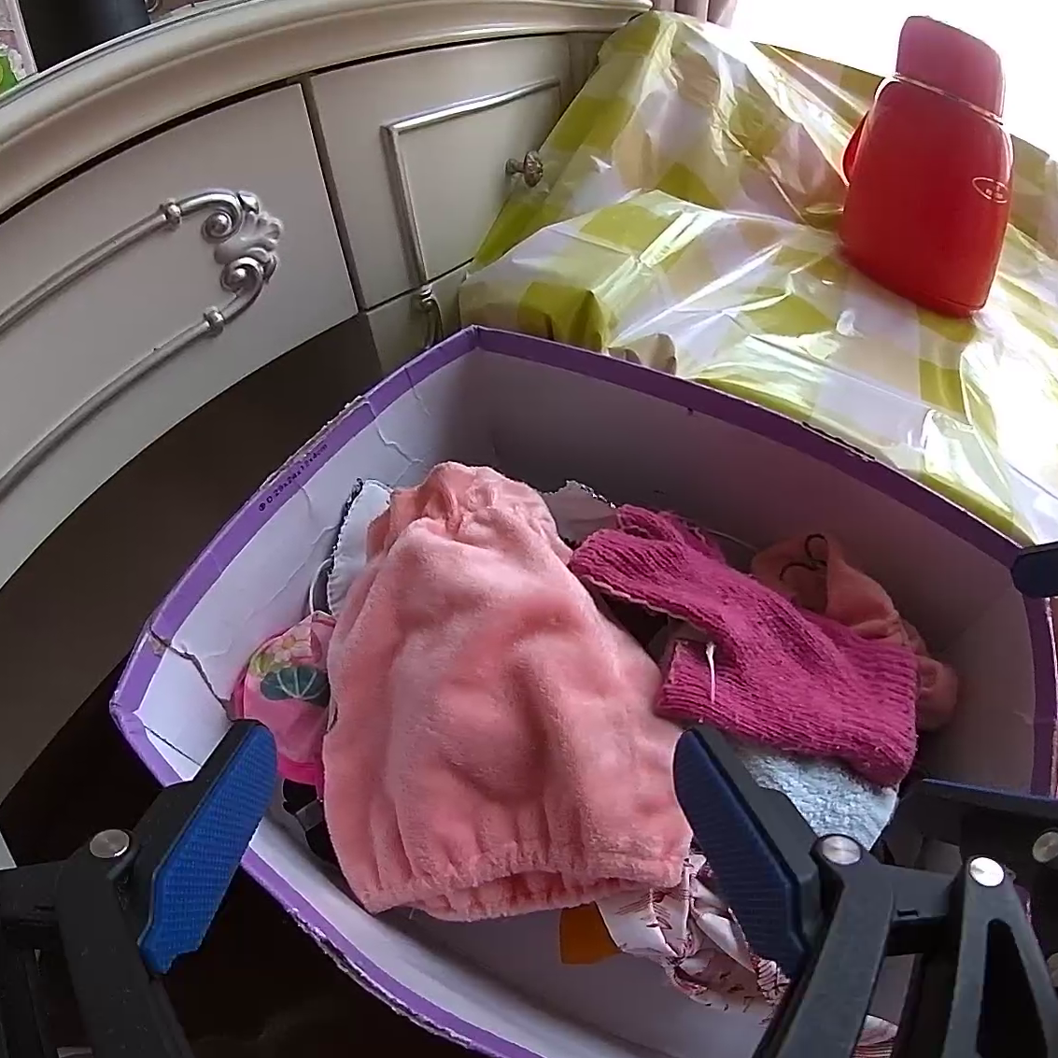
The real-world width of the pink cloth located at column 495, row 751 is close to 125 mm.
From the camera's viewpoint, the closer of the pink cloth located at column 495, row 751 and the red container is the pink cloth.
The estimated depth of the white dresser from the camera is 208 mm.
